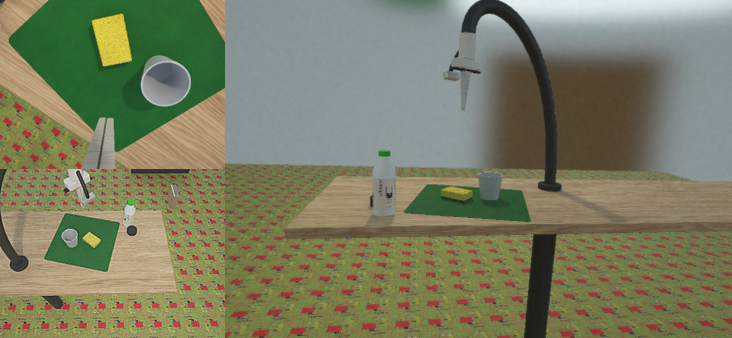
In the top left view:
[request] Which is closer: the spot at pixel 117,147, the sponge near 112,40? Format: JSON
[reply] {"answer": "sponge near 112,40"}
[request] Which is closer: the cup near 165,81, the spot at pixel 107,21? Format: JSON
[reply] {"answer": "spot at pixel 107,21"}
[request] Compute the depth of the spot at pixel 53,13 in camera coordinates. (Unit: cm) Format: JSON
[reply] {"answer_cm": 36.1}
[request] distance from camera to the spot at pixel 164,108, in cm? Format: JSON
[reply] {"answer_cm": 42.7}
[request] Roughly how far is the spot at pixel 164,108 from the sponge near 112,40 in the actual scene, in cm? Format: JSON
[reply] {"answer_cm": 19.5}
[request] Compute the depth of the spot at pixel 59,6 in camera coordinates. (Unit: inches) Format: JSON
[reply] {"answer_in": 14.0}
